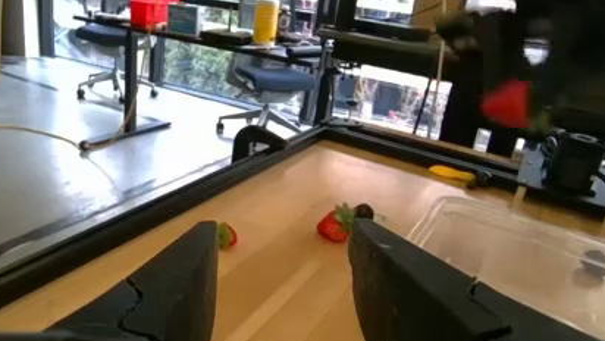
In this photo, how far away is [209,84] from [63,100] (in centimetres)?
108.9

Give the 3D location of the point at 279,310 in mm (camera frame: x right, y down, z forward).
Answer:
(-19, 109, 371)

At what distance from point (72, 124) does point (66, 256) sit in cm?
286.3

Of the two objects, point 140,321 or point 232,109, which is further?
point 232,109

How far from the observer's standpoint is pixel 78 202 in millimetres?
2030

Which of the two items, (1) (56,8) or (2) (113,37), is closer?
(2) (113,37)

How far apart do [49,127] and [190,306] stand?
313.1cm

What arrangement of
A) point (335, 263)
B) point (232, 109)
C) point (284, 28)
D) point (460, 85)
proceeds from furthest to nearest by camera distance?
point (232, 109)
point (284, 28)
point (460, 85)
point (335, 263)

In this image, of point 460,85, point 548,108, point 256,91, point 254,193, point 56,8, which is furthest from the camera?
point 56,8

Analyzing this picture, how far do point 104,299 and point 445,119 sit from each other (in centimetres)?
102.3

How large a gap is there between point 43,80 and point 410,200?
3.96 metres

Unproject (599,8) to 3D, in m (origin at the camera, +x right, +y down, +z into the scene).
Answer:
(0.195, -0.108, 0.338)

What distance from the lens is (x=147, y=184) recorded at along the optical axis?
2318 millimetres

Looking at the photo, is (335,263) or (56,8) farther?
(56,8)

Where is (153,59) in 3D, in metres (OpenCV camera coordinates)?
(-1.171, -0.870, 3.600)

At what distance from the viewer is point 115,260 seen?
0.39 m

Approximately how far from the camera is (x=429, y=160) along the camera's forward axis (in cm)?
73.9

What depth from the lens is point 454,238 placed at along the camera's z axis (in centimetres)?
53.1

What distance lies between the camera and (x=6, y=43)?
12.714ft

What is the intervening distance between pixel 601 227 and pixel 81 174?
223.4cm

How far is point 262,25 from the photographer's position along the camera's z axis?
2191 mm

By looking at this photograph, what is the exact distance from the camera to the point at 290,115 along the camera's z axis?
342.5cm

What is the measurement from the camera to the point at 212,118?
3401 millimetres
